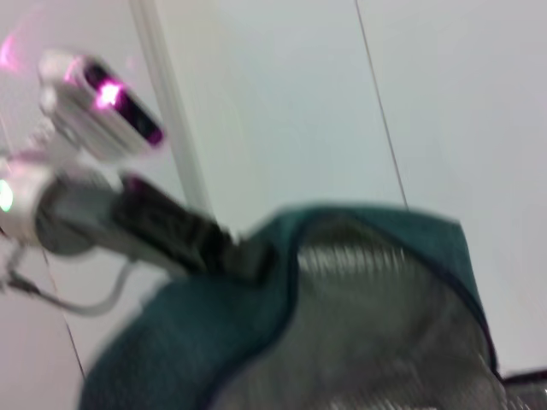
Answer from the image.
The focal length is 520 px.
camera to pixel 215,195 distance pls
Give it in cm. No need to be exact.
115 centimeters

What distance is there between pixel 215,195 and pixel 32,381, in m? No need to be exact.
0.59 meters

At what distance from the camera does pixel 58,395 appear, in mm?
1203 millimeters

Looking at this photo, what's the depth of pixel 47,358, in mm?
1196 millimeters

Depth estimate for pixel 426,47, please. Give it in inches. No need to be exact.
20 inches

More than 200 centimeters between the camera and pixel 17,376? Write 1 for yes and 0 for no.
0

